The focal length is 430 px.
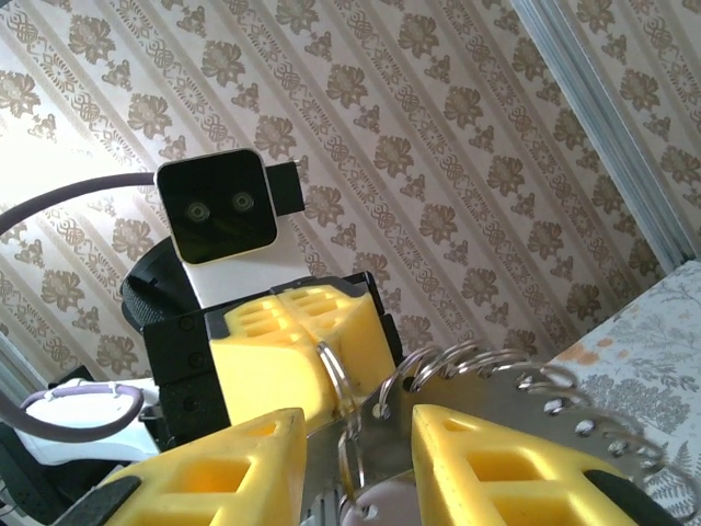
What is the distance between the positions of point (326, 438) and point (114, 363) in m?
0.731

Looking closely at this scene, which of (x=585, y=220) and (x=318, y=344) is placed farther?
(x=585, y=220)

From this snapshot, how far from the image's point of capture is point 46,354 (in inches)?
27.34

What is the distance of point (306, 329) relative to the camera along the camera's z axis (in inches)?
4.51

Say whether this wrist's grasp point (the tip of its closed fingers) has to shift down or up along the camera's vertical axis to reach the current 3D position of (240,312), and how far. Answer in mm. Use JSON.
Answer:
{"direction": "up", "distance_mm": 19}

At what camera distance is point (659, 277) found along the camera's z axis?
2.555 ft

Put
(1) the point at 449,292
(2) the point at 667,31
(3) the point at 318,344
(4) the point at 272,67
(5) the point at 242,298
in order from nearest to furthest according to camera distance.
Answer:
1. (3) the point at 318,344
2. (5) the point at 242,298
3. (2) the point at 667,31
4. (4) the point at 272,67
5. (1) the point at 449,292

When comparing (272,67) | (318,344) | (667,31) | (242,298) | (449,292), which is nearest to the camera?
(318,344)

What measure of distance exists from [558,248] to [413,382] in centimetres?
73.6

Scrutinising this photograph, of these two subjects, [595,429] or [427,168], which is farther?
[427,168]

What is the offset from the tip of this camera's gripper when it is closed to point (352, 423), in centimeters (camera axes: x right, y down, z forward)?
(-0.2, 0.3, 0.8)

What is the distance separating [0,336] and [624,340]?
38.30 inches

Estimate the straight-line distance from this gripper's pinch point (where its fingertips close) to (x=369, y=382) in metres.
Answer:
0.018

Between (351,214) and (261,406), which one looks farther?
(351,214)

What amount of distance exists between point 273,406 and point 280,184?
105mm

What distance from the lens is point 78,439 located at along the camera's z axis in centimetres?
31.9

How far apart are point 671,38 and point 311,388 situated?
68.9cm

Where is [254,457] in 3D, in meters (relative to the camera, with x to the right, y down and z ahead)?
(-0.016, 0.032, 0.069)

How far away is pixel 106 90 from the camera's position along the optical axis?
2.134 feet

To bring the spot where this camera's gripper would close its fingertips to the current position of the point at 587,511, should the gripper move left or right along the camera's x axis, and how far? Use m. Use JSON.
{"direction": "right", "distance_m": 0.029}

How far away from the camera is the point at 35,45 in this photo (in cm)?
63.2

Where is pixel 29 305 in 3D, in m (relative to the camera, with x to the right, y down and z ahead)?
(-0.523, 0.069, 0.681)

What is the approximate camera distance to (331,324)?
0.117 m

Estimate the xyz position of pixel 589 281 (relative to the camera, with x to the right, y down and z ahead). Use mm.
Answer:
(427, 33, 768)

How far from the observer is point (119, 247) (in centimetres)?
68.3

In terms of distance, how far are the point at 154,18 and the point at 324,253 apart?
1.457 ft

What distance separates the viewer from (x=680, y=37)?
53.4 centimetres
